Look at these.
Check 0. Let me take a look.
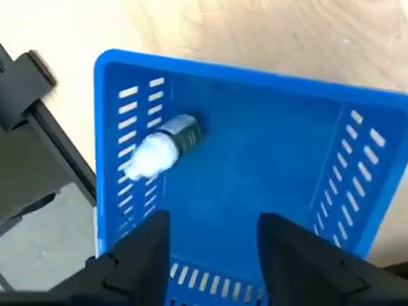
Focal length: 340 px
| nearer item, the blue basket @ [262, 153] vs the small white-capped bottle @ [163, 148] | small white-capped bottle |
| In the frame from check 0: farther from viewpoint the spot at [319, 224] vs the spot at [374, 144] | spot at [319, 224] |
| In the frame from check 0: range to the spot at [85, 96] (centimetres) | 20.6 |
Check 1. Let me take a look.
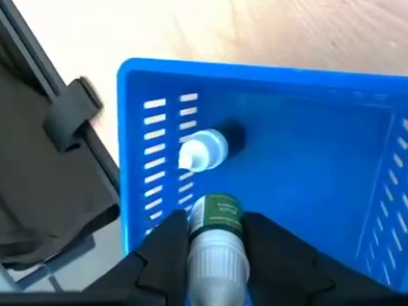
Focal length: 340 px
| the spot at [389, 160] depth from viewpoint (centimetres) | 14.8 |
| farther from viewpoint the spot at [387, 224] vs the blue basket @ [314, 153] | blue basket @ [314, 153] |
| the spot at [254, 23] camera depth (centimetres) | 16.0 |
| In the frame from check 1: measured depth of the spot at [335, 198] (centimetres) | 16.6 |
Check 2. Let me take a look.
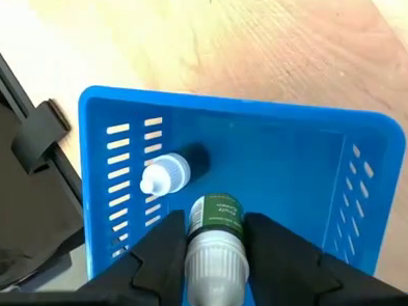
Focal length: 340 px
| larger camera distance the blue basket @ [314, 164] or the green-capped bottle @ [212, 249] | blue basket |
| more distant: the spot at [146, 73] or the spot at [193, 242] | spot at [146, 73] |
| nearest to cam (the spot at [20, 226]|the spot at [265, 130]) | spot at [265, 130] |
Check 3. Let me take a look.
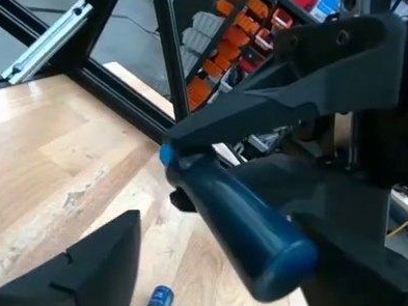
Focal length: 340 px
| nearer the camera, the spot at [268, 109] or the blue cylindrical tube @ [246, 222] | blue cylindrical tube @ [246, 222] |
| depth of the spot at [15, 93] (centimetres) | 38.0 |
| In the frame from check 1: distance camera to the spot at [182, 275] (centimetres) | 7.3 |
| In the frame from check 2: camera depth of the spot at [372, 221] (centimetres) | 10.3 |
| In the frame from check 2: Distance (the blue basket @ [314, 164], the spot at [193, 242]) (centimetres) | 9.0 |
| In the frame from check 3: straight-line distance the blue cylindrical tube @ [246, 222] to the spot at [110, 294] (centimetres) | 3.7 |
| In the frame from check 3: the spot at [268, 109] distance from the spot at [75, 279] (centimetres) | 8.1 |
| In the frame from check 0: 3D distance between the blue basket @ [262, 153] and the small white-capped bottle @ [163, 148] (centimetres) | 5.9 |
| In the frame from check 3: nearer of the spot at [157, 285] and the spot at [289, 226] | spot at [289, 226] |
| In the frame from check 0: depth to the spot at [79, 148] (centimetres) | 22.3 |
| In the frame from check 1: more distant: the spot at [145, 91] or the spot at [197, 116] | spot at [197, 116] |
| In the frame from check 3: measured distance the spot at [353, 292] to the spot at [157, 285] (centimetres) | 24.8 |
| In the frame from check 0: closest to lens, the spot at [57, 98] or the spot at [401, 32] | spot at [401, 32] |
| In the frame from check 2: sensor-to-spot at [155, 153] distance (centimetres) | 17.2 |
